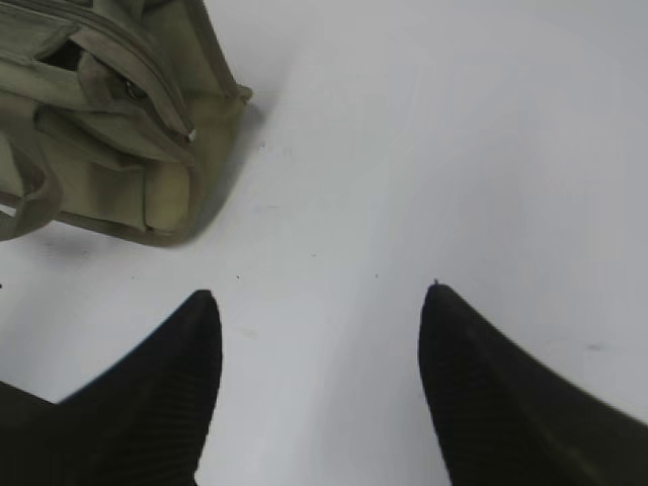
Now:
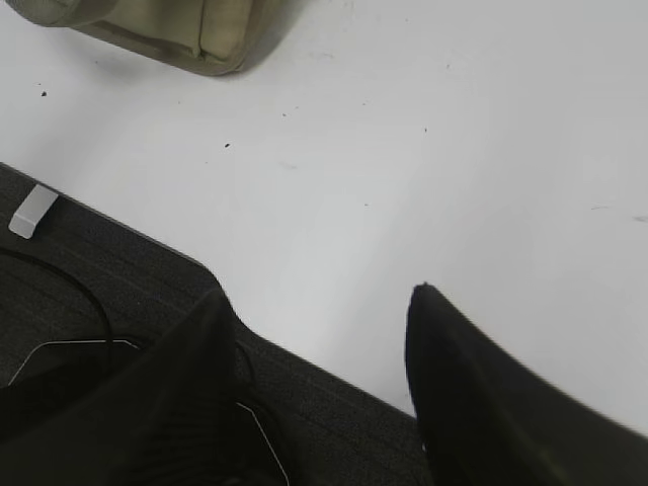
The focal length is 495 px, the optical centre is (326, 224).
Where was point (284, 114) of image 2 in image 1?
[234, 277]
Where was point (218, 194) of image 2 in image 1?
hidden
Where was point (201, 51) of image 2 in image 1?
[148, 227]
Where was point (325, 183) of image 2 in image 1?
[281, 346]
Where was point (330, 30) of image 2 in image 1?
[272, 182]
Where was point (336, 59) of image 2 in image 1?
[280, 211]
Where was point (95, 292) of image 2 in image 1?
hidden
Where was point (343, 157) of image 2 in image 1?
[296, 315]
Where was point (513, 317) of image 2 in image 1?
hidden
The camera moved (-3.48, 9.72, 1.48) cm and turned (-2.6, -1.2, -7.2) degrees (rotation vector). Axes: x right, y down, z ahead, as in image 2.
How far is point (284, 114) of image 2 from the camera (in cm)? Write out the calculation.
Match in image 1: (234, 277)
Lens distortion: small
Without the rotation = (234, 277) rotated by (2.6, 1.2, 7.2) degrees = (240, 243)
Parallax in y = 243 - 114 = 129 px
Pixels from centre = 243 - 224 = 19 px
Depth = (focal length * move down - pixels from centre * move ahead) / parallax = (495 * 9.72 - 19 * 1.48) / 129 = (4811.4 - 28.12) / 129 = 4783.28 / 129 = 37.1 cm
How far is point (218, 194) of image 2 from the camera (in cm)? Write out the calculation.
Match in image 1: hidden, so can't triangulate
Depth ~ 35.0 cm
